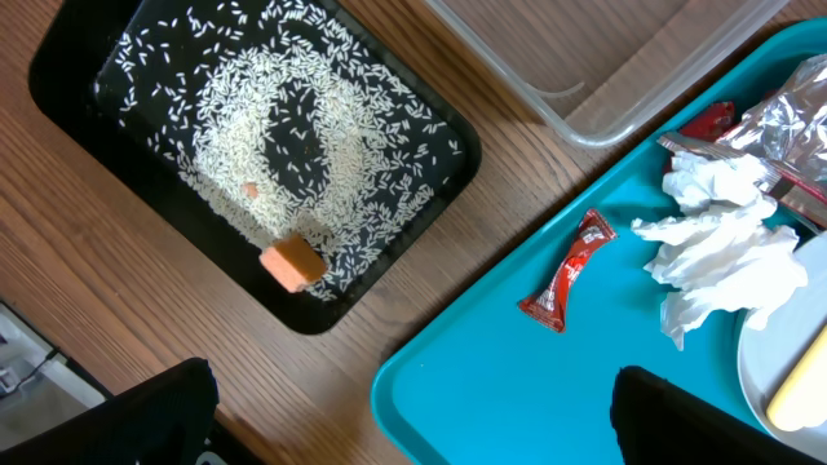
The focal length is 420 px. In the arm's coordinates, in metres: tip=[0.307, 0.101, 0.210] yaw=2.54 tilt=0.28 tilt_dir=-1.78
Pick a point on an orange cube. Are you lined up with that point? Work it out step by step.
Orange cube: at (293, 262)
Spot straight below the gripper: (445, 220)
Offset right in the picture ~ -0.103 m
Offset up in the picture ~ -0.027 m
Picture right, in the arm's axes = (cos(yaw), sin(yaw)) = (cos(2.54), sin(2.54)) = (-0.824, 0.566)
Picture up, in the arm's axes = (-sin(yaw), cos(yaw)) = (-0.566, -0.824)
Move = offset right * picture right + offset up * picture up = -0.103 * (-0.824, 0.566) + (-0.027) * (-0.566, -0.824) = (0.100, -0.036) m
New position = tip + move = (0.307, 0.101) + (0.100, -0.036) = (0.407, 0.065) m
Distance to move = sqrt(0.100**2 + (-0.036)**2) = 0.106 m
Lined up (within 0.02 m)? 0.106 >= 0.02, so no
